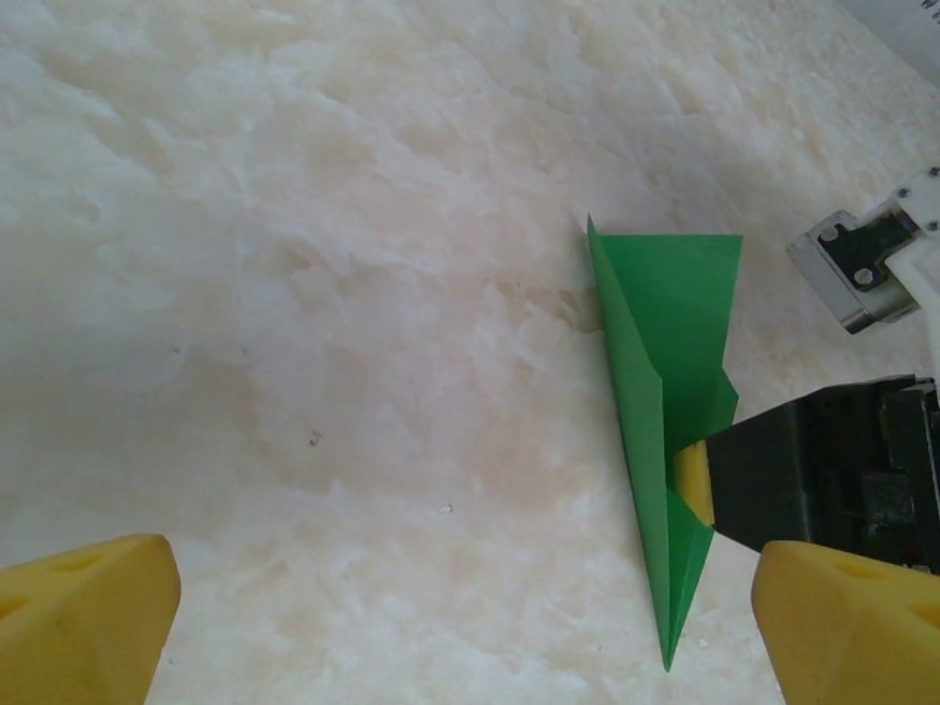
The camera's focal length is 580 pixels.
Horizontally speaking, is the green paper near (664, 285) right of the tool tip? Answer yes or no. Yes
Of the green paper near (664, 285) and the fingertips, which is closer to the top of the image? The green paper near (664, 285)
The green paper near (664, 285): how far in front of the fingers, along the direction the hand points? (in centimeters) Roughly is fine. Approx. 21 cm
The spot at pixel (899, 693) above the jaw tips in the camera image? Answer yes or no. No
